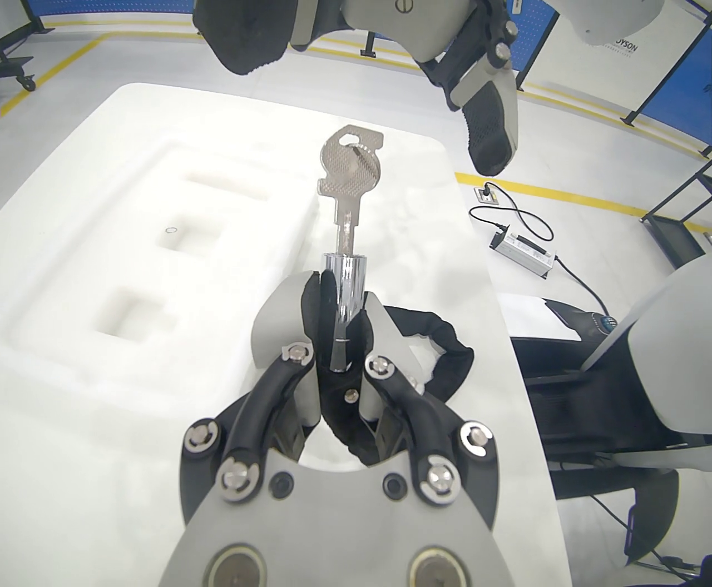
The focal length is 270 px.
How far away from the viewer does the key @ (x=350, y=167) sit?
Around 10.7 centimetres
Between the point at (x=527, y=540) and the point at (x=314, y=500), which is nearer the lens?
The point at (x=314, y=500)
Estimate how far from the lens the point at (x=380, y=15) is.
Around 12.2 centimetres
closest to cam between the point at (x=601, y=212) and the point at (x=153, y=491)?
The point at (x=153, y=491)
